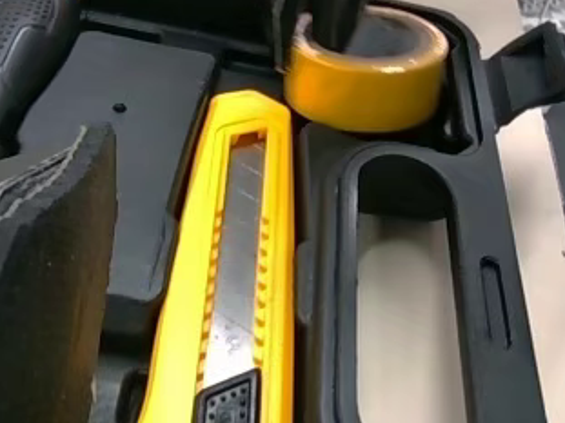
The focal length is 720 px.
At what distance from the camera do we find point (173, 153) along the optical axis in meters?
0.183

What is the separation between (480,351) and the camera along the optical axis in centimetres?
15.1

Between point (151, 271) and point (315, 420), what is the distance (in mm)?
48

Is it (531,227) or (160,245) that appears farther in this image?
(531,227)

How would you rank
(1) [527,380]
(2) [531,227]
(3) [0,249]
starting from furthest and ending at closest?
1. (2) [531,227]
2. (1) [527,380]
3. (3) [0,249]

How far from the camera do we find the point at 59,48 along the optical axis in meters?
0.198

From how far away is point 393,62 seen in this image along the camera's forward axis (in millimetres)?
191

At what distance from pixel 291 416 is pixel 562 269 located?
107 mm

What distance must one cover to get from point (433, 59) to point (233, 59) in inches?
2.57

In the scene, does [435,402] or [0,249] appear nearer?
[0,249]

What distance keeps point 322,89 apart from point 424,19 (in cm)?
5.5

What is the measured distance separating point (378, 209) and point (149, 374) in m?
0.086

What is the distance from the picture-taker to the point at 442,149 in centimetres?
20.4

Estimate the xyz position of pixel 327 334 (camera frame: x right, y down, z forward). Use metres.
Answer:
(0.010, 0.026, 0.150)

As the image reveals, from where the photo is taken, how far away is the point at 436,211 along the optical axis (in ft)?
0.651

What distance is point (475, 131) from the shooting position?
19.8 centimetres

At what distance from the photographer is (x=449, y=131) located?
7.99 inches

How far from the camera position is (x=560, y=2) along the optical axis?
1.285m

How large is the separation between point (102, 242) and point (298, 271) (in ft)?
0.245

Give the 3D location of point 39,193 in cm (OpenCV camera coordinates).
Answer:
(-2.4, -0.2, 7.2)

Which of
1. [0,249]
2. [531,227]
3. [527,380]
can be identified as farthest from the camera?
[531,227]

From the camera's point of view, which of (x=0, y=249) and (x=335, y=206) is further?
(x=335, y=206)

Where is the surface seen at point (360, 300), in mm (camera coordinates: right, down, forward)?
(20, 23, 182)
